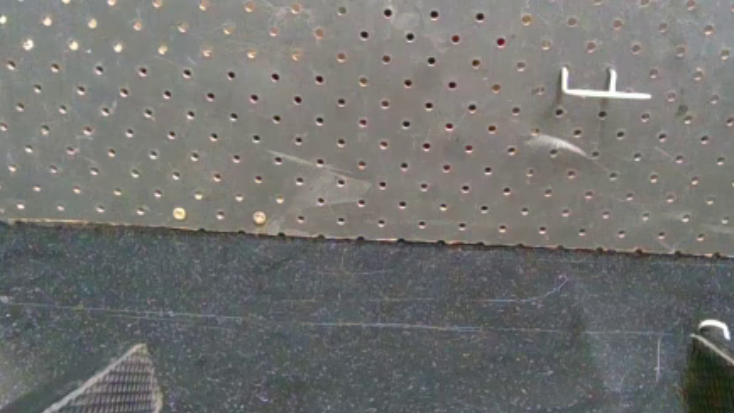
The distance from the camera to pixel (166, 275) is 34 cm.
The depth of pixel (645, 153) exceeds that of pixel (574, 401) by 6 cm.
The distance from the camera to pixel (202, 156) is 35 cm.
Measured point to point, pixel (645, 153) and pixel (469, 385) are 18 cm apart.
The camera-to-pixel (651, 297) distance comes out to 32 cm.
